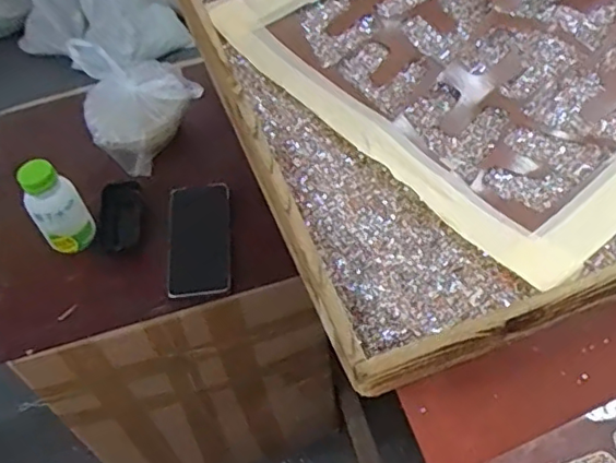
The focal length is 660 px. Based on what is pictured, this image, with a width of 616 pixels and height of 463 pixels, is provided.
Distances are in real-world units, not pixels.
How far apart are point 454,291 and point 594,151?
0.709ft

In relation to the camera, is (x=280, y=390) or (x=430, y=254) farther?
(x=280, y=390)

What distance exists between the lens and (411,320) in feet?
1.745

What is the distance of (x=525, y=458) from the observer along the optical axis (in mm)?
484

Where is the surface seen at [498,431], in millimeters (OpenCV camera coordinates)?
(144, 151, 495)

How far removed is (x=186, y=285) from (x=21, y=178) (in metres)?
0.216

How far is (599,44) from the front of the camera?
2.359 feet

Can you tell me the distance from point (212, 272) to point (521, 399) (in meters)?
0.386

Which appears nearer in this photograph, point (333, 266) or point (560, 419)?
point (560, 419)

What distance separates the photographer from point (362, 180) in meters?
0.623

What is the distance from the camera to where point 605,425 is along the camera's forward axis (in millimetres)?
495

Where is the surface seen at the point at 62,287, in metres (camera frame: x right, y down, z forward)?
(-0.289, 0.066, 0.774)

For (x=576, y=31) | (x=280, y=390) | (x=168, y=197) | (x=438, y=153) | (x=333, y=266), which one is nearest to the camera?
(x=333, y=266)

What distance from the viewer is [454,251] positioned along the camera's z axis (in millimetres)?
570

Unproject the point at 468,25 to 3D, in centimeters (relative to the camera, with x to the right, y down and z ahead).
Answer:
(18.2, -23.5, 75.0)

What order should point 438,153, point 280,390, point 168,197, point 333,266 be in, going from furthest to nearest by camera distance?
point 280,390, point 168,197, point 438,153, point 333,266

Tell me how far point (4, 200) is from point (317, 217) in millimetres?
392

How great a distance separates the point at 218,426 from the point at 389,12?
0.659 metres

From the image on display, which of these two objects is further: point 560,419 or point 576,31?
point 576,31

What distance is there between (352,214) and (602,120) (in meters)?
0.274

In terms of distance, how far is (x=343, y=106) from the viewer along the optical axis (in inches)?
27.10

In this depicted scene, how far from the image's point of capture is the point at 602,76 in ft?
2.265

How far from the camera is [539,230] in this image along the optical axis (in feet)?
1.892
